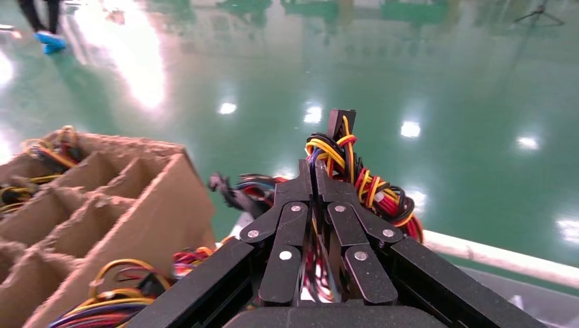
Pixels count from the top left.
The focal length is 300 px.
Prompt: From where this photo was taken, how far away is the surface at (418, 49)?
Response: 3.18 m.

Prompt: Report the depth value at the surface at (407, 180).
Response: 1.76 m.

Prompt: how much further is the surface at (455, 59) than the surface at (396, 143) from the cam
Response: 0.97 m.

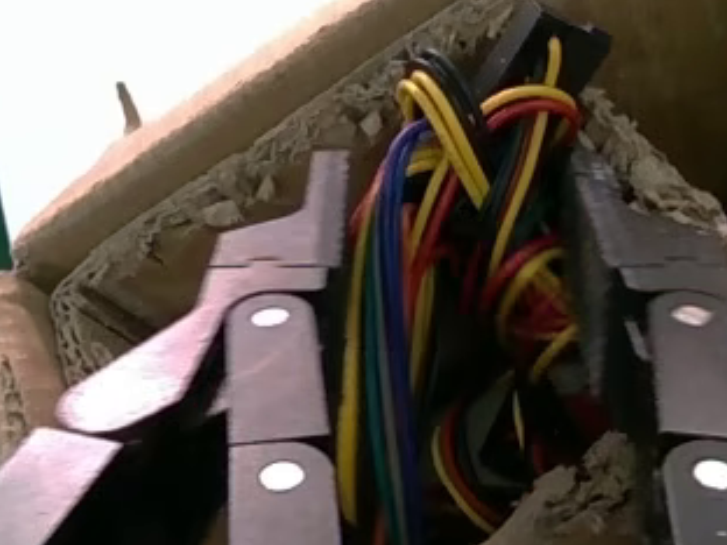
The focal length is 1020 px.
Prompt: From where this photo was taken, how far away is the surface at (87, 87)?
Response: 0.63 m.

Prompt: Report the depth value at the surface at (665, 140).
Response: 0.23 m.

